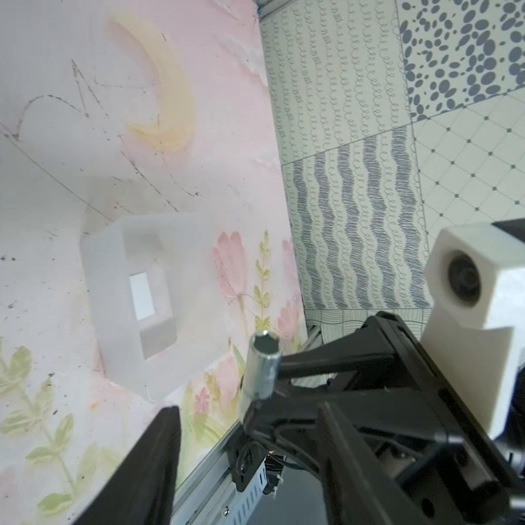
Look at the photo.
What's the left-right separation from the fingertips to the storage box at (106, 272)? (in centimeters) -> left by 11.8cm
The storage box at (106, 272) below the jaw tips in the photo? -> no
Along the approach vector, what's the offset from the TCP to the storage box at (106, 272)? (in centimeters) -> 15.1cm
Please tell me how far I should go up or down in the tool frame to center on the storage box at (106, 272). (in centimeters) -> down by 3.5cm
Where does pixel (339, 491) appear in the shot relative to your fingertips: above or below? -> below
